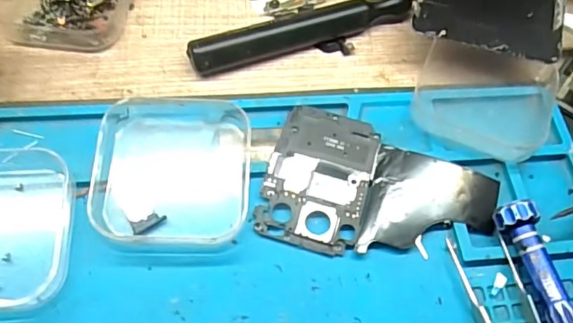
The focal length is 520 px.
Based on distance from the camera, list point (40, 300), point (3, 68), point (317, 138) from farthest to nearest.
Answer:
1. point (3, 68)
2. point (317, 138)
3. point (40, 300)

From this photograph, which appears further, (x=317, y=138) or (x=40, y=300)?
(x=317, y=138)

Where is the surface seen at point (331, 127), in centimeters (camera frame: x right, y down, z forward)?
(2.1, -1.6, 24.1)

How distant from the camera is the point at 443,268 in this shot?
21.5 cm

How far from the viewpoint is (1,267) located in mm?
206

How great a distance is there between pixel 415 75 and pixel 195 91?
115 millimetres

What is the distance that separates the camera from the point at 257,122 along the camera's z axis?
246 millimetres

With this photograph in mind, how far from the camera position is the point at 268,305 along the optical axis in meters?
0.205

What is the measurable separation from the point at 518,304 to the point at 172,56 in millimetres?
201

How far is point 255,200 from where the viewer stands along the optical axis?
224 mm

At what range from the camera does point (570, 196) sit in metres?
0.236

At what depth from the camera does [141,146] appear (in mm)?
232

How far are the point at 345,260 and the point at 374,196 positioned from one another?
0.031m

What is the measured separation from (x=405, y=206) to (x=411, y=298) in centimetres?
3.9

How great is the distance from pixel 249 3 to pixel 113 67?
8.4cm

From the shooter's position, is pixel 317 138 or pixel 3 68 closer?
pixel 317 138

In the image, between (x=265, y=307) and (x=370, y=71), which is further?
(x=370, y=71)

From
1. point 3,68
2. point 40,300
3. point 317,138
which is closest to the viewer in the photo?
point 40,300

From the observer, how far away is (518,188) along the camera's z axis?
0.232 metres

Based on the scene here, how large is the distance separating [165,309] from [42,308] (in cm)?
4.6

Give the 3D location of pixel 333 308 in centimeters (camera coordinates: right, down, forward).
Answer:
(1.9, 5.8, 20.6)

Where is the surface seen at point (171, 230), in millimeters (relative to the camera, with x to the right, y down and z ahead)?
(-47, 28, 217)

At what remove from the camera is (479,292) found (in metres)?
0.211
